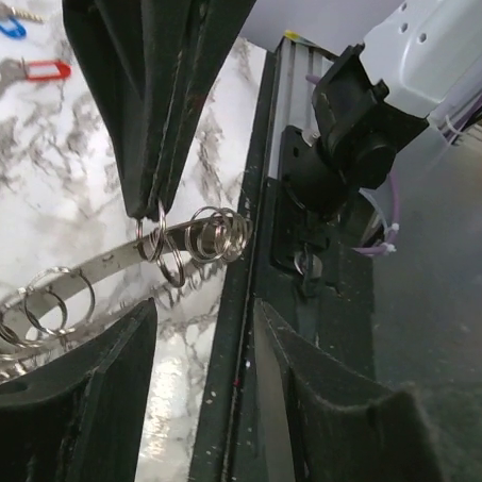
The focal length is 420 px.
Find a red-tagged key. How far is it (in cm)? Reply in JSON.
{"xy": [38, 69], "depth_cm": 38.3}
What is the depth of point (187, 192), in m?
0.383
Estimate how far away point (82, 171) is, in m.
0.346
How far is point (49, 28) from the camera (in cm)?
41.7
